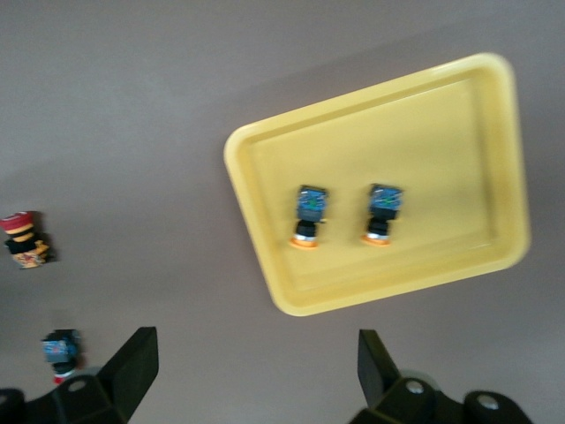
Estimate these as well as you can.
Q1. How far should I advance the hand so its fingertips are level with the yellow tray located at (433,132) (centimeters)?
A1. 27 cm

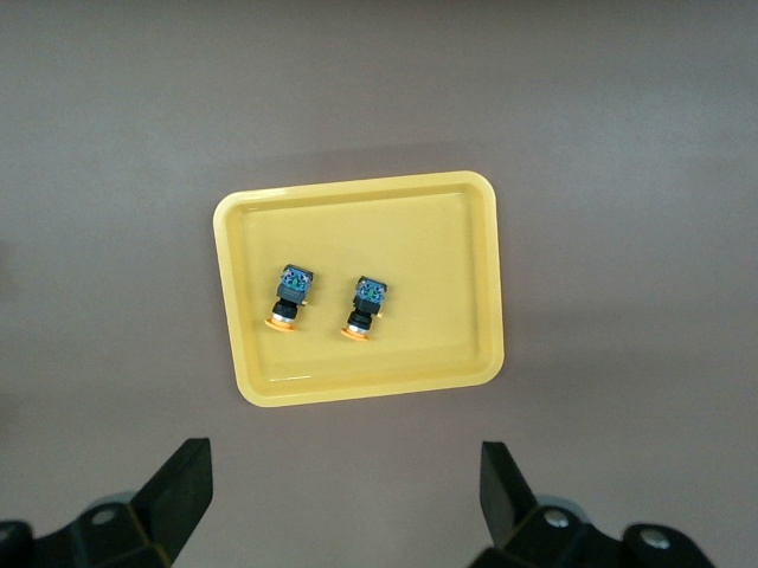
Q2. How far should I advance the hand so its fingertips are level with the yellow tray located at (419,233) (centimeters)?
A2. 42 cm

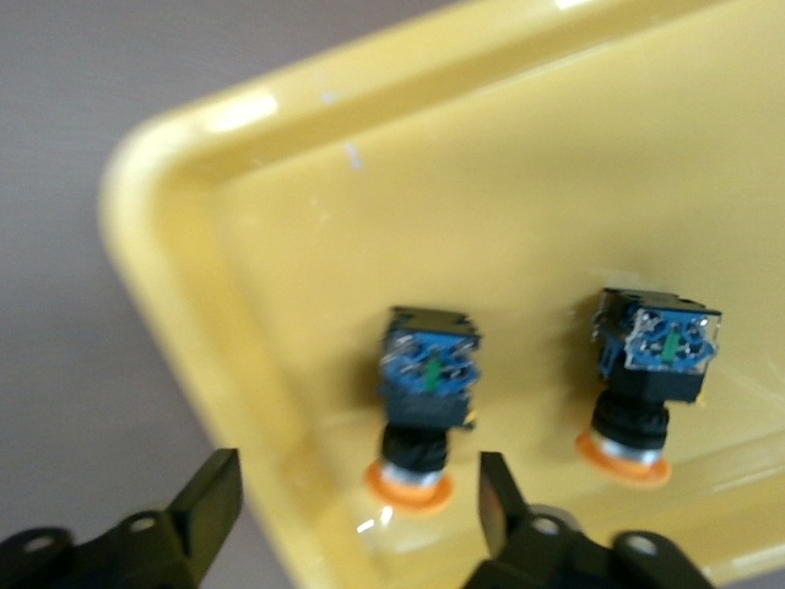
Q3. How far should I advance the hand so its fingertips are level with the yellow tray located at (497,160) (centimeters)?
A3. 3 cm

